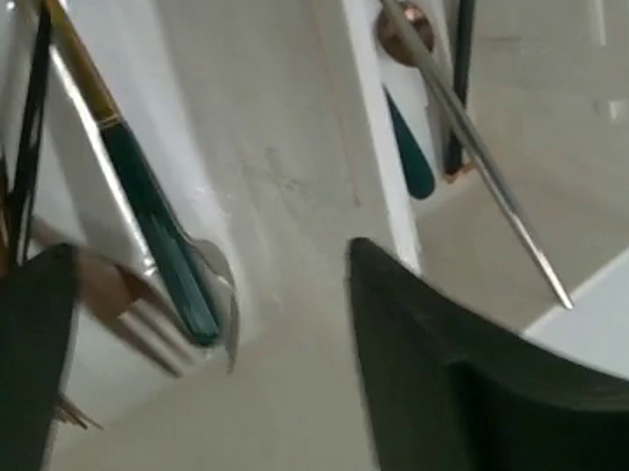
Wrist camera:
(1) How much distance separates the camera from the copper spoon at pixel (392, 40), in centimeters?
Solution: 31.5 centimeters
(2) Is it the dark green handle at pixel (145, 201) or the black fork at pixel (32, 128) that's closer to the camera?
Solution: The black fork
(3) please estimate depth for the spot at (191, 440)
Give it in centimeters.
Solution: 27.7 centimeters
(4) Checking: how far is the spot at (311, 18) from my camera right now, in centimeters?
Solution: 19.8 centimeters
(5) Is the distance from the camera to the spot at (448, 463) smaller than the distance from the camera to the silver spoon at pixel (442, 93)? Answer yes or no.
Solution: Yes
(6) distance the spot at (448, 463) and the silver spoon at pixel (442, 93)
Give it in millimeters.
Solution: 255 millimeters
